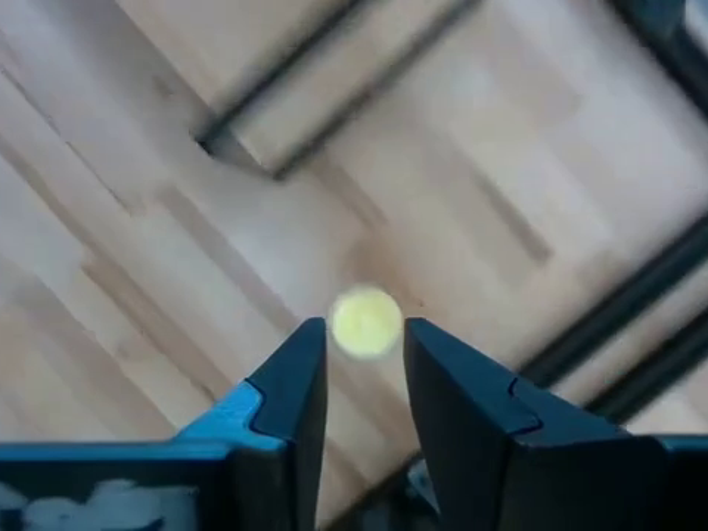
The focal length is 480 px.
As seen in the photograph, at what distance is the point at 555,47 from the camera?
0.346m

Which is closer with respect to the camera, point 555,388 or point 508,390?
point 508,390

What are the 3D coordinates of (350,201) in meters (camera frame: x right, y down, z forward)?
(-0.003, -0.048, 0.355)

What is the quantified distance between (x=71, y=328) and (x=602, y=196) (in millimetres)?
413

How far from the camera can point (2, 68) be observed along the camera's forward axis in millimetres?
346

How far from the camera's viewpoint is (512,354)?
1.194ft

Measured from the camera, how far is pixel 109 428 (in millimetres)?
369

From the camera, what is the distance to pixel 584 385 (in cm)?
35.7

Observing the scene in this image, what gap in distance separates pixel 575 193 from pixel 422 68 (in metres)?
0.144

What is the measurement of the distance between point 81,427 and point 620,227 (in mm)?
439

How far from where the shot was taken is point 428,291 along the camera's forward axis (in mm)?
360

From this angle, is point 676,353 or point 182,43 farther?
point 676,353

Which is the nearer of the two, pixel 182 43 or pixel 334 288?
pixel 182 43

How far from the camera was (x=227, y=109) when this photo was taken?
30.5 cm

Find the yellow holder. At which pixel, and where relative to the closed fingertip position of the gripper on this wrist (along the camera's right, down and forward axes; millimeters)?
(366,320), offset (3, 20, 218)

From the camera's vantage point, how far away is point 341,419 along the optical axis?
0.368 meters

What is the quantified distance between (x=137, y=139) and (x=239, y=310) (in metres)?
0.150

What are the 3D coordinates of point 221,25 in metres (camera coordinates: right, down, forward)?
(-0.085, -0.154, 0.301)
